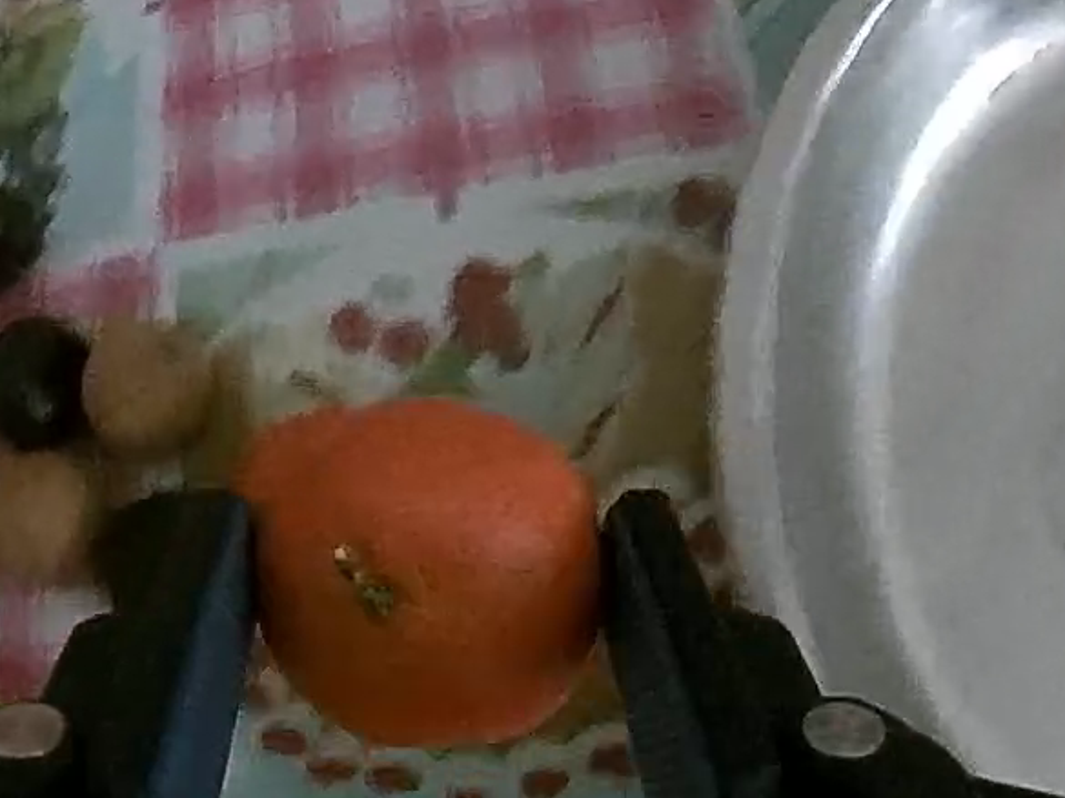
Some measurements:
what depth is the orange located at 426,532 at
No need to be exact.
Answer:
About 109 mm.
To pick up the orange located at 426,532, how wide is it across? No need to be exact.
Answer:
About 36 mm.
